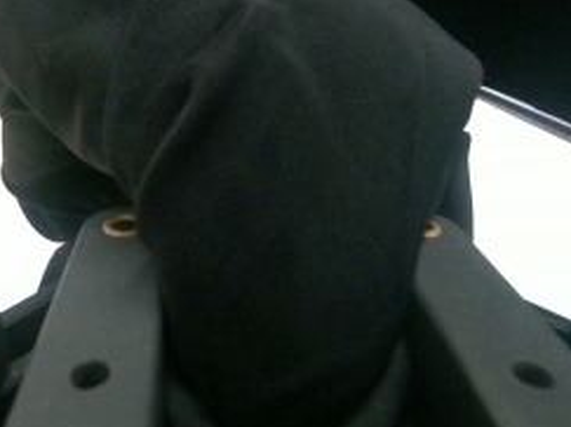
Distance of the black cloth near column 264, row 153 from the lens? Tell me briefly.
The camera is 6.6 cm from the black cloth near column 264, row 153.

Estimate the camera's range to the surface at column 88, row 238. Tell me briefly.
It's about 8.0 cm away.

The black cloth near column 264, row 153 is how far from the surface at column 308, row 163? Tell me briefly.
It comes to 0.6 cm.

